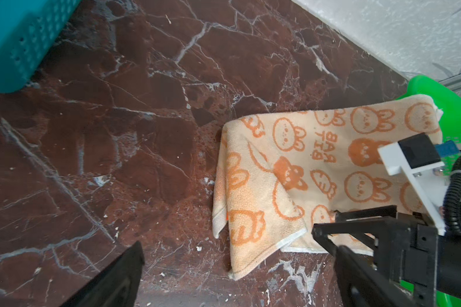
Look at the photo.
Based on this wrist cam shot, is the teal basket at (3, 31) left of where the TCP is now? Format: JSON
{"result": true}
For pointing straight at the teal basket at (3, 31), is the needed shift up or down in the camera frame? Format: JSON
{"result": "up"}
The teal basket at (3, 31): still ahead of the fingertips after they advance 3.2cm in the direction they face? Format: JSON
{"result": true}
